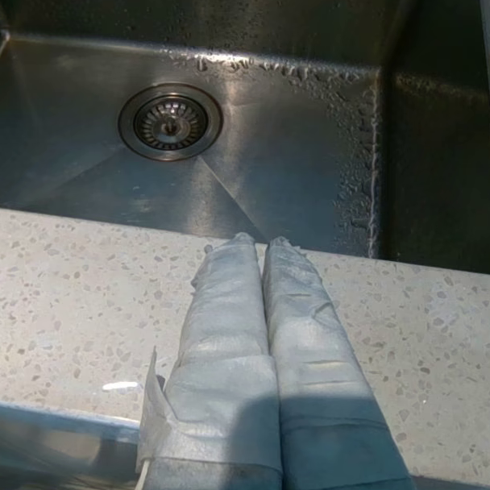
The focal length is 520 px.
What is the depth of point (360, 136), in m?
0.57
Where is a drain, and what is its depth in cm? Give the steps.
Location: (170, 118)
Opposite edges: (118, 122), (221, 122)
Size in pixels = 221 − 118 = 103 px
Real size ≈ 11.7 cm
Depth = focal length × real size ÷ size in pixels = 520 × 11.7 ÷ 103 = 59.1 cm
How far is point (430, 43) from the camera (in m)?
0.45
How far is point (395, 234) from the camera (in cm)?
46.7
